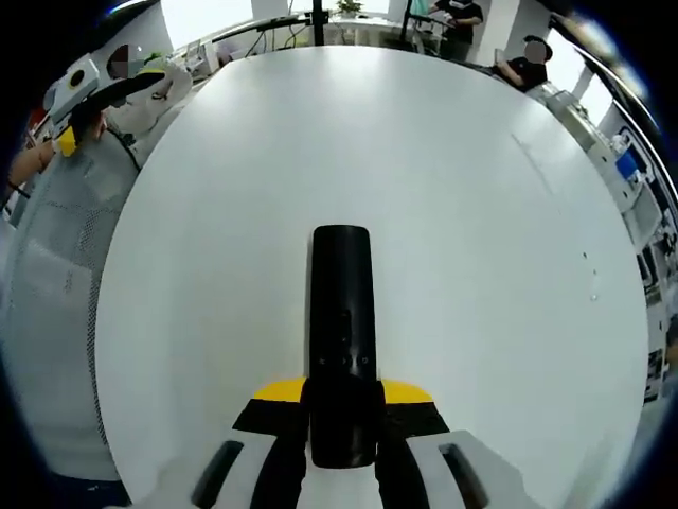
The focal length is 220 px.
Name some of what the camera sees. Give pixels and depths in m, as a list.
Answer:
- black remote control (341, 318): 0.126 m

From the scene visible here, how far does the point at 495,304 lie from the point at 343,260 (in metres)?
0.123

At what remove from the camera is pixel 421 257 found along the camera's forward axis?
0.156m

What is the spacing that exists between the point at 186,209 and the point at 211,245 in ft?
0.193

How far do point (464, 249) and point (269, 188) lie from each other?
17.0 cm

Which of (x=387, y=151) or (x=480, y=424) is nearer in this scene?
(x=480, y=424)

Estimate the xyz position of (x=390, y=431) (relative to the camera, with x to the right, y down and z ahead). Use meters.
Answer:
(0.019, 0.059, 0.067)

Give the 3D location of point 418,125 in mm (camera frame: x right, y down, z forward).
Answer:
(96, -179, 216)

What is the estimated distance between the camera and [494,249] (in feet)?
0.523

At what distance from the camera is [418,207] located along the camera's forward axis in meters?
0.171

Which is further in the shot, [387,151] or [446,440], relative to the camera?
[387,151]

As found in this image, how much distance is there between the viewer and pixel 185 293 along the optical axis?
0.474 feet

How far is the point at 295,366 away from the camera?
5.11 inches

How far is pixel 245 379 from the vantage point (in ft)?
0.412

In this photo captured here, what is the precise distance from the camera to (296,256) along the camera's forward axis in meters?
0.155

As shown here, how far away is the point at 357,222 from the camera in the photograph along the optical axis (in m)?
0.165

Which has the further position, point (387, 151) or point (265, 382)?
point (387, 151)

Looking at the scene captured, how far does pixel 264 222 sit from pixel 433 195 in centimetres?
14.5
